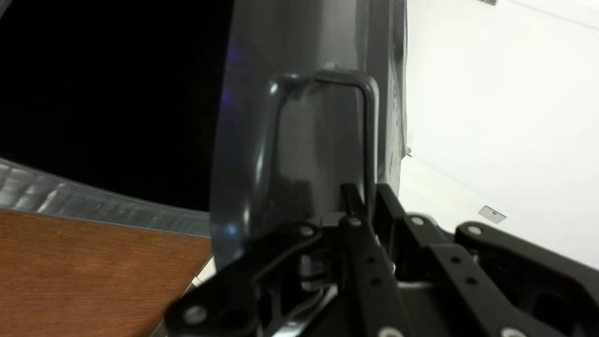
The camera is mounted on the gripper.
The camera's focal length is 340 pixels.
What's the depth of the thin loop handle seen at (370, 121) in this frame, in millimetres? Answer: 135
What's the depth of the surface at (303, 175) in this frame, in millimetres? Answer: 139
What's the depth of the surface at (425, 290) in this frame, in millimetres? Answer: 94
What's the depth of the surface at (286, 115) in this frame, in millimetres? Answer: 125
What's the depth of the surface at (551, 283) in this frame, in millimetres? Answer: 98
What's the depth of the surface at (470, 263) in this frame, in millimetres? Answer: 96
